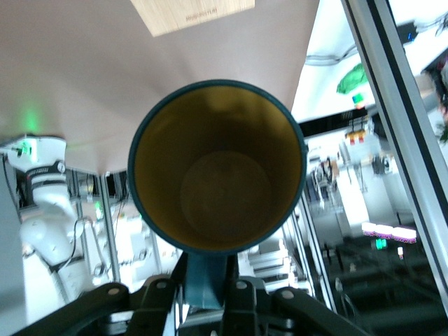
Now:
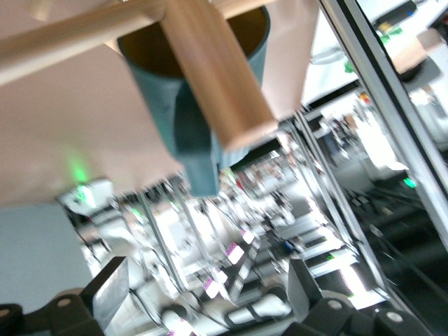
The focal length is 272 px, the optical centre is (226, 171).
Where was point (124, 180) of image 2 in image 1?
[82, 148]
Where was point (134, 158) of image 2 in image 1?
[96, 119]
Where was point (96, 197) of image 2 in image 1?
[41, 151]
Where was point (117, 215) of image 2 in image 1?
[61, 180]
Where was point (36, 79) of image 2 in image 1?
out of view
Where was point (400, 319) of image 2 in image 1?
on the gripper
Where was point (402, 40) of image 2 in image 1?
hidden
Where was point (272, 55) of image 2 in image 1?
[266, 30]
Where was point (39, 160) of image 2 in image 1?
out of view
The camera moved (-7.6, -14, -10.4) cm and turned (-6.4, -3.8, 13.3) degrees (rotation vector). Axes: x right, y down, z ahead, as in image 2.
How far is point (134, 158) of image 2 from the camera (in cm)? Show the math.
Same point in image 1: (96, 119)
Lens distortion: small
Corrected for the turn = (96, 119) rotated by (6.4, 3.8, -13.3) degrees = (103, 118)
Disparity in y = 118 - 158 = -40 px
Pixels from centre = 118 - 171 = -53 px
Depth = (focal length · move down - pixels from centre · move ahead) / disparity = (272 · (-14) - (-53) · (-10.4)) / (-40) = (-3808 - 551.2) / (-40) = -4359.2 / (-40) = 109.0 cm
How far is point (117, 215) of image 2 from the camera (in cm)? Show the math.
Same point in image 1: (61, 180)
Lens distortion: small
Corrected for the turn = (61, 180) rotated by (6.4, 3.8, -13.3) degrees = (88, 184)
Disparity in y = 184 - 215 = -31 px
Pixels from centre = 184 - 171 = 13 px
Depth = (focal length · move down - pixels from centre · move ahead) / disparity = (272 · (-14) - 13 · (-10.4)) / (-31) = (-3808 - (-135.2)) / (-31) = -3672.8 / (-31) = 118.5 cm
